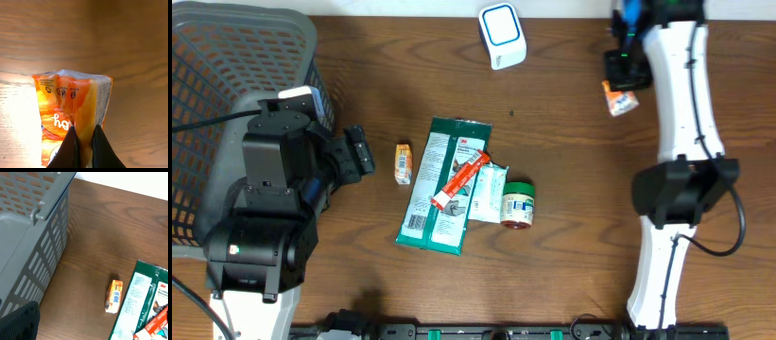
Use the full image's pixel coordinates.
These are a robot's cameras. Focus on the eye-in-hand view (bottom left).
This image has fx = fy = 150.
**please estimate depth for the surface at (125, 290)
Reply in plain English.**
It's 40.9 cm away.

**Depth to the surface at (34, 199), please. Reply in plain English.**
I'd estimate 38.7 cm.

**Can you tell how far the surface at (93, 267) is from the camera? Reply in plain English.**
44.0 cm, roughly.

